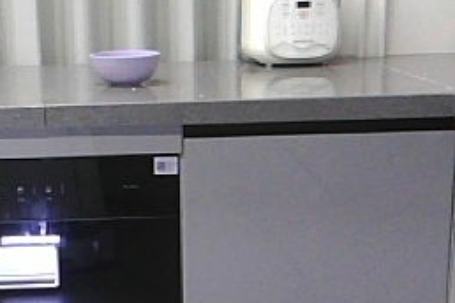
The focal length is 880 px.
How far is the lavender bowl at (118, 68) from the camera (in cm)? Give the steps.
True size ≈ 11.6 cm
Endpoints: (92, 68), (156, 68)
Size in the image = 156 - 92 = 64 px
Depth = focal length × true size / size in the image = 880 × 11.6 / 64 = 159.5 cm
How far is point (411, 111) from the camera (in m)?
1.439
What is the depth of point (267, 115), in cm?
142.7
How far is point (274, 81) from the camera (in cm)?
161.4
